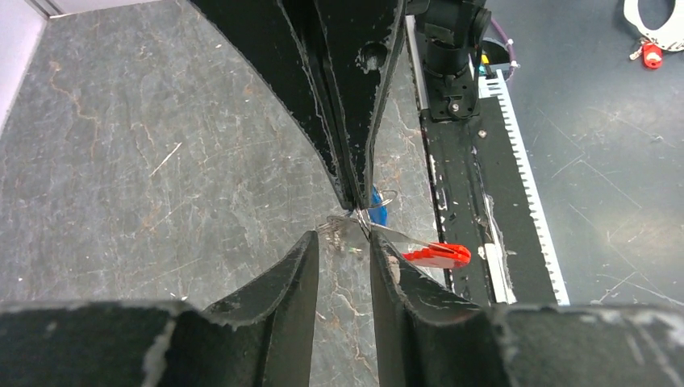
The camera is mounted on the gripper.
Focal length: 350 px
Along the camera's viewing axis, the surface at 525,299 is 397 mm out.
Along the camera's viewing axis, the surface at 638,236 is 409 mm out.
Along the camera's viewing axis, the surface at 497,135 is 482 mm out.
